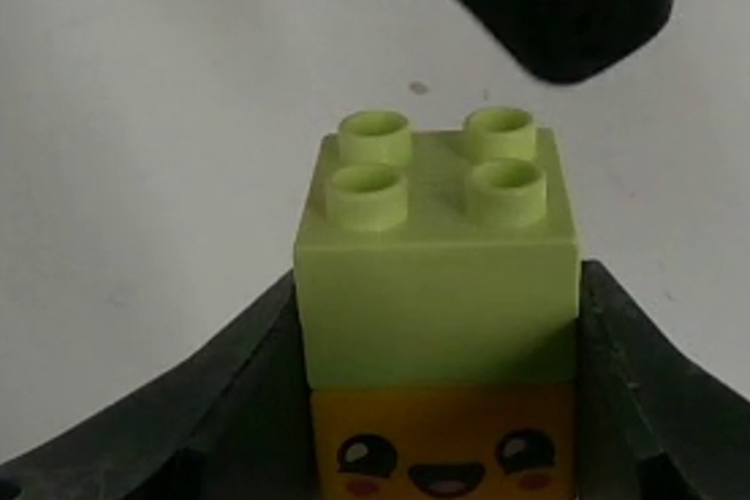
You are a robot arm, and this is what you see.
**Distance of the orange smiley-face brick @ 403,449 relative to the green brick @ 438,278? [m] Number only.**
0.024

**the green brick @ 438,278 how wide
[m] Number only.**
0.031

